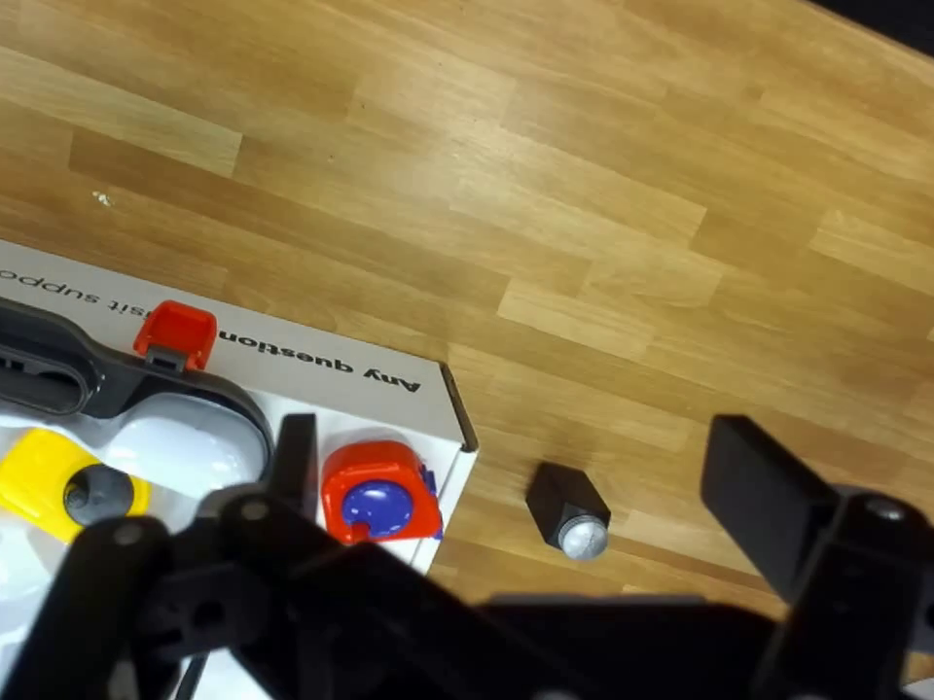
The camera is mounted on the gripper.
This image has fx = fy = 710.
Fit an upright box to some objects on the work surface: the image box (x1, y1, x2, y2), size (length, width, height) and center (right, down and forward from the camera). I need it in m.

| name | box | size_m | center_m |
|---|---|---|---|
| black hexagonal object | [525, 462, 611, 549] | [0.047, 0.027, 0.059] | [0.064, 0.101, 0.504] |

